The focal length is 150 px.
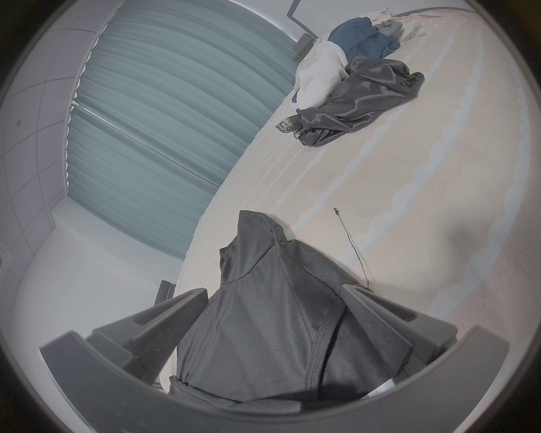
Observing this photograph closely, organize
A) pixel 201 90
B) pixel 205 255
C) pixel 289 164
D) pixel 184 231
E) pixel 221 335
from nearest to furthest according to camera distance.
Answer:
pixel 221 335 → pixel 289 164 → pixel 205 255 → pixel 201 90 → pixel 184 231

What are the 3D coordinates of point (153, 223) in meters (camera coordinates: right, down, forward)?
(-1.697, 0.099, 1.760)

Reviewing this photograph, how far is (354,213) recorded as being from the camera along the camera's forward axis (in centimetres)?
13.1

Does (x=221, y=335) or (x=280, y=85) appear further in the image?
(x=280, y=85)

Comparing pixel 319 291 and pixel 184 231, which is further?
pixel 184 231

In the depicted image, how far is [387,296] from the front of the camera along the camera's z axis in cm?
7.6

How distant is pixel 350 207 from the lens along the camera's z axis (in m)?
0.138

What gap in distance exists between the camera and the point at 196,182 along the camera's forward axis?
1545mm

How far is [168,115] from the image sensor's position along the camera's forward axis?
108.0cm

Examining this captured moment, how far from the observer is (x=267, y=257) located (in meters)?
0.200

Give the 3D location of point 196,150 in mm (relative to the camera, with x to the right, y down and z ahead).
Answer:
(-771, -686, 1345)

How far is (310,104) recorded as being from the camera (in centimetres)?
22.4

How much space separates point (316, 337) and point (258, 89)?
1630 millimetres

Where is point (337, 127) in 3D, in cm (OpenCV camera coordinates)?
(10.1, -13.4, 18.7)

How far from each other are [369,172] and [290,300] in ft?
0.519

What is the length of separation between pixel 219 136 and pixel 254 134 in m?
0.355

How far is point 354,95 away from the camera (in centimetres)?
15.1

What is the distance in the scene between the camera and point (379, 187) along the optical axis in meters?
0.118

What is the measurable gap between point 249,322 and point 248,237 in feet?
0.441

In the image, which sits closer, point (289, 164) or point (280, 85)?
point (289, 164)

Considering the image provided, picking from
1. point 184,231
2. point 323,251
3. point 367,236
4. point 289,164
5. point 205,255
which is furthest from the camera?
point 184,231

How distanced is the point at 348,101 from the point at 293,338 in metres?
0.300

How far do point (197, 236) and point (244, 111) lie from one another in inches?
47.16
